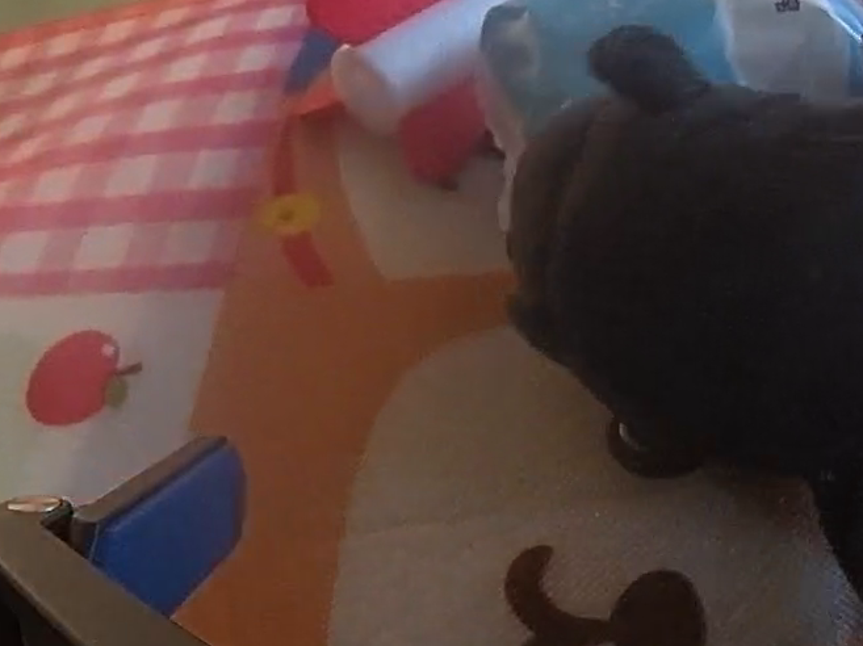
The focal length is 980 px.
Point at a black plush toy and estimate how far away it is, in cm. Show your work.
Position in the image: (741, 268)
Opposite edges: (750, 468), (754, 90)
Size in pixels = √((754 - 750)² + (468 - 90)²) = 378 px
Physical size ≈ 5.8 cm
Depth = focal length · physical size / size in pixels = 980 · 5.8 / 378 = 15.0 cm
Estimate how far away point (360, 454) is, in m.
0.20
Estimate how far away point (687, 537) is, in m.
0.18
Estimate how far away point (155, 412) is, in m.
0.21
